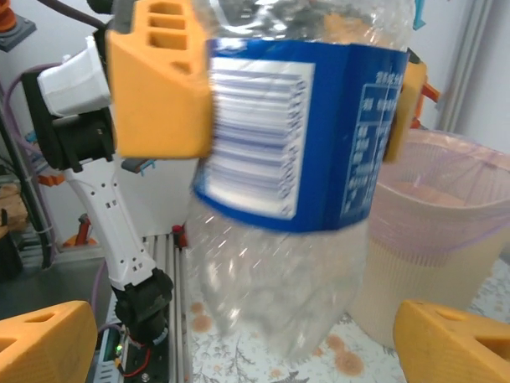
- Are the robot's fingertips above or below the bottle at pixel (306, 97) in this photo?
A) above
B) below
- B)
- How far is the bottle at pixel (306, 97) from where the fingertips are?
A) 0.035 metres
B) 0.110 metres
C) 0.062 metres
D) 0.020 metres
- C)
